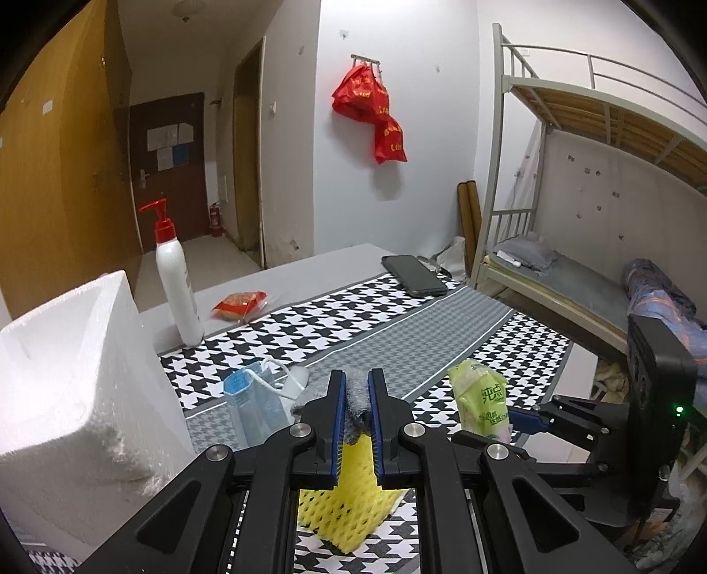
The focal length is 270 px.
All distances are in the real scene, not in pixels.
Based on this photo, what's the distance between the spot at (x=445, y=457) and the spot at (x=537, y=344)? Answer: approx. 38.9 centimetres
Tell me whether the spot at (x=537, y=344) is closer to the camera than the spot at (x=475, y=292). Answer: yes
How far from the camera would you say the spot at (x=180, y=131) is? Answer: approx. 238.8 centimetres
